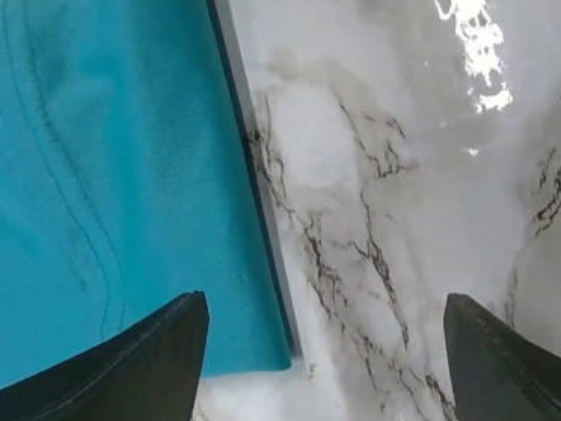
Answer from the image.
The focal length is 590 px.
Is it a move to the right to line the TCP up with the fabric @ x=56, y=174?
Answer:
no
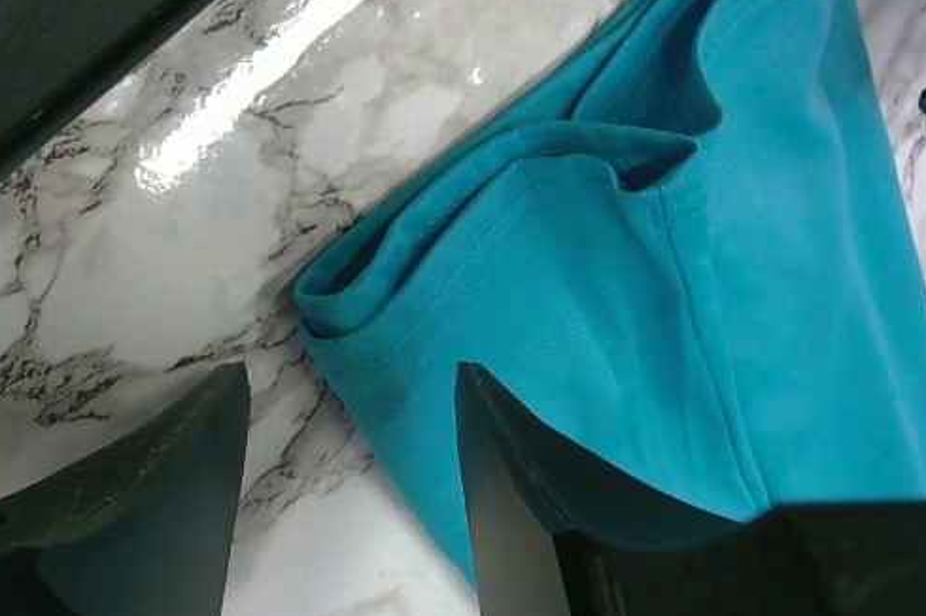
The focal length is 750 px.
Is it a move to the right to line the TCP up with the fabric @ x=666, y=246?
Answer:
yes
